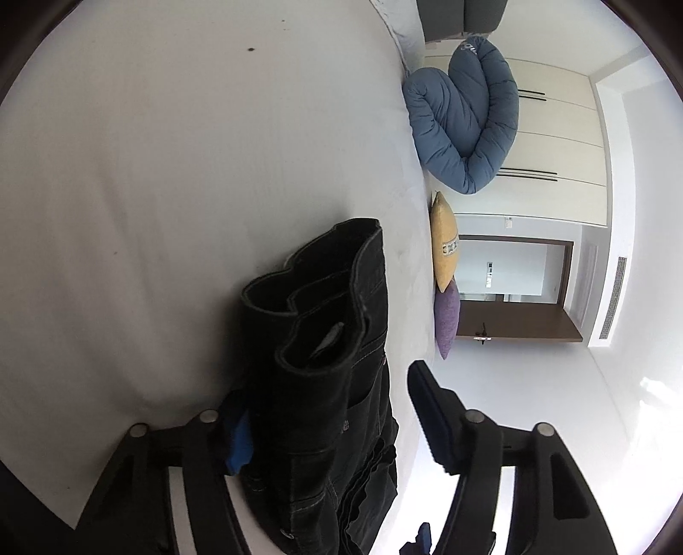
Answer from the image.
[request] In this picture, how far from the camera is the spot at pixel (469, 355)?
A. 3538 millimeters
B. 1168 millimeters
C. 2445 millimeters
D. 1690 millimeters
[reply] C. 2445 millimeters
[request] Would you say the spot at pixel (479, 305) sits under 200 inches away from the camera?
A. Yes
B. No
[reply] A. Yes
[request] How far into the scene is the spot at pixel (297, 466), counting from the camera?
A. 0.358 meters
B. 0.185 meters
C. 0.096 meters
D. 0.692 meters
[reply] C. 0.096 meters
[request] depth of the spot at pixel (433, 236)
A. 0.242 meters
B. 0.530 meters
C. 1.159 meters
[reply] C. 1.159 meters
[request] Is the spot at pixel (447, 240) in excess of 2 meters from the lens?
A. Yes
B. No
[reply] B. No
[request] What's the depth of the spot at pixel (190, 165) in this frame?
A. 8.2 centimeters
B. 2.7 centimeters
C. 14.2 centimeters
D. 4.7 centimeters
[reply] A. 8.2 centimeters
